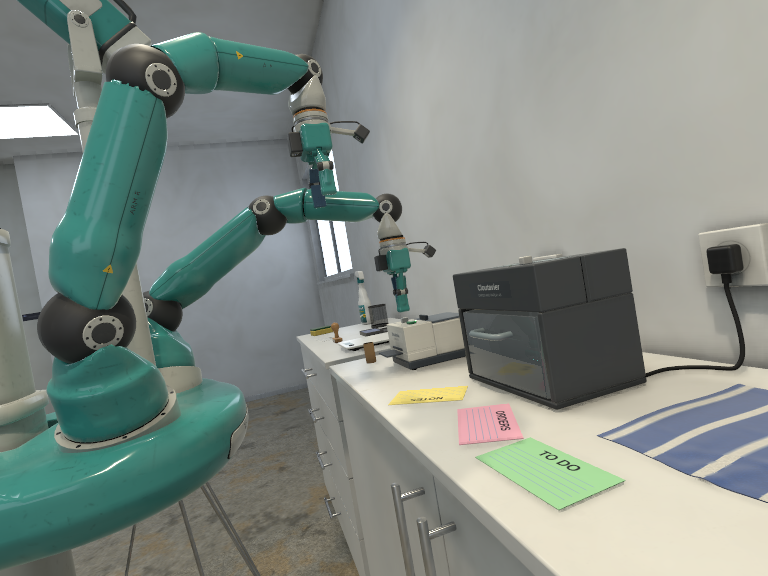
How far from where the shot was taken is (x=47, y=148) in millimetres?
3808

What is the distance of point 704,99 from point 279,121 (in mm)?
3999

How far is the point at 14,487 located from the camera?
49.7 centimetres

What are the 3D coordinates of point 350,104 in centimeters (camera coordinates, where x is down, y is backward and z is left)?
(-101.0, -231.3, 18.4)

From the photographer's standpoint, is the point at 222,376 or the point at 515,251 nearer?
the point at 515,251

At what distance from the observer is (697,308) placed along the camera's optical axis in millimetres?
681

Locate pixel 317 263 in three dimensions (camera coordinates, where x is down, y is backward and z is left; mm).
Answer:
(-260, -4457, 705)

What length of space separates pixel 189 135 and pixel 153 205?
30.68 inches

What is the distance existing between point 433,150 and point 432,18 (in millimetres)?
396

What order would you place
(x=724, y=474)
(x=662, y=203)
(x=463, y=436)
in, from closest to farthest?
(x=724, y=474) → (x=463, y=436) → (x=662, y=203)

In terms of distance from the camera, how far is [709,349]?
674mm

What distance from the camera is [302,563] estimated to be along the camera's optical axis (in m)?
1.62

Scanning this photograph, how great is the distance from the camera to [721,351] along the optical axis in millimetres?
656

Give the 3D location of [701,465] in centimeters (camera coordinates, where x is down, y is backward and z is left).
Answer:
(15.9, -37.7, -28.5)

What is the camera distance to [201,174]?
14.121 ft

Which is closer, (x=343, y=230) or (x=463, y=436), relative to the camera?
(x=463, y=436)

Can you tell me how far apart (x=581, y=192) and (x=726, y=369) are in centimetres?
42.0

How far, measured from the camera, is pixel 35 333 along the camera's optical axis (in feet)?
13.21

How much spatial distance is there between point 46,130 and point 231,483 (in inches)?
127.08

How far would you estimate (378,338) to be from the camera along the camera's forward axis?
140.7cm

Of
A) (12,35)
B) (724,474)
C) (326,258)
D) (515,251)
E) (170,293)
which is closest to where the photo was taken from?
(724,474)

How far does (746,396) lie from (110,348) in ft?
2.61
